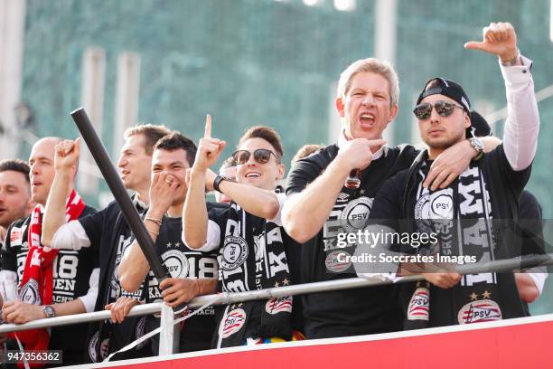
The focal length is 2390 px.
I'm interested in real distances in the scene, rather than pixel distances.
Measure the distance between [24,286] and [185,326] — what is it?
1719 millimetres

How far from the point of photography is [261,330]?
35.5 feet

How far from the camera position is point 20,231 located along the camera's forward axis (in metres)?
13.9

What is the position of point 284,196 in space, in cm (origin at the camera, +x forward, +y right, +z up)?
(1097, 4, -6)

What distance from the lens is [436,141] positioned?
10.1 meters

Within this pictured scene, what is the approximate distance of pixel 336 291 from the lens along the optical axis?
10.4 meters

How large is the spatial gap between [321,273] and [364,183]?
45cm

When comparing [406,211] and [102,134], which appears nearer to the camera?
[406,211]

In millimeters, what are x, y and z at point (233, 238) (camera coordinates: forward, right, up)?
(11437, -205, -257)

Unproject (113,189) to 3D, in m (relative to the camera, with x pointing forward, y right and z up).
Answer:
(10.98, -0.75, -0.02)

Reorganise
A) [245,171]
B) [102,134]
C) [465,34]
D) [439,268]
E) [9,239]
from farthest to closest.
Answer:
1. [465,34]
2. [102,134]
3. [9,239]
4. [245,171]
5. [439,268]

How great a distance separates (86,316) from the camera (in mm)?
11891

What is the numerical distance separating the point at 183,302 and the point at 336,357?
1.32m

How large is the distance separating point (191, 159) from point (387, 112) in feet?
5.76

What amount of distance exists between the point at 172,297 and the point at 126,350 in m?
0.99

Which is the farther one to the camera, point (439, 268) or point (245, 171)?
point (245, 171)

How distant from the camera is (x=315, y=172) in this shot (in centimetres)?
1085

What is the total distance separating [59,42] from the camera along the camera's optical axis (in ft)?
160

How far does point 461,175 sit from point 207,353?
5.86 feet

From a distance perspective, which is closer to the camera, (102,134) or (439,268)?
(439,268)

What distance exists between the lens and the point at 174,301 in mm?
11141

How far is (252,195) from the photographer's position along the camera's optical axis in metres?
10.7

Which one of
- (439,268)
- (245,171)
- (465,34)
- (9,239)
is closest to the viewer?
(439,268)
